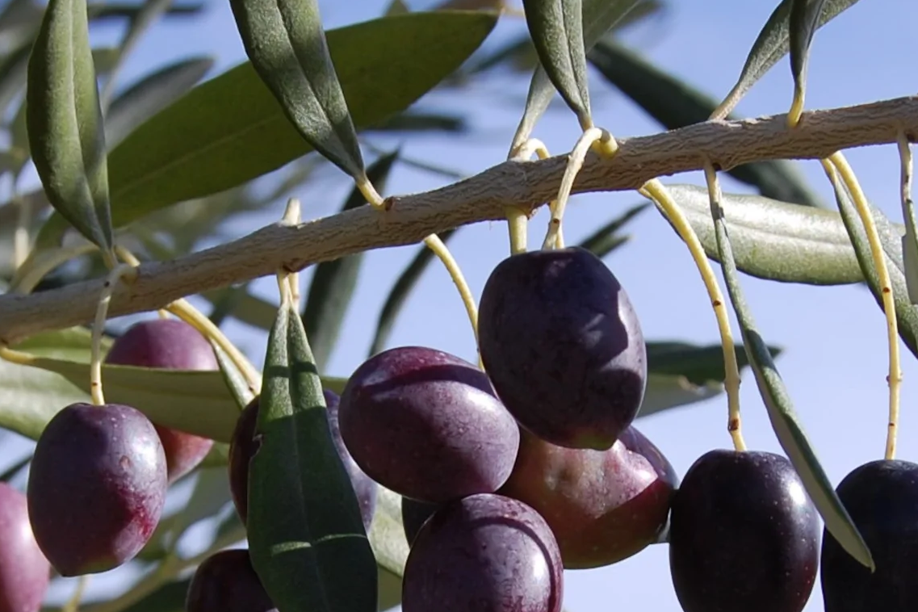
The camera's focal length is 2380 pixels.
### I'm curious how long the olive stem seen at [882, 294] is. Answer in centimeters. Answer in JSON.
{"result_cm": 3.3}

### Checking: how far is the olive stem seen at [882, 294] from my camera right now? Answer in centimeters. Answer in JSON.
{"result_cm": 25.7}

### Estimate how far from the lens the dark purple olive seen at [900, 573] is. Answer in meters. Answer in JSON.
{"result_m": 0.252}

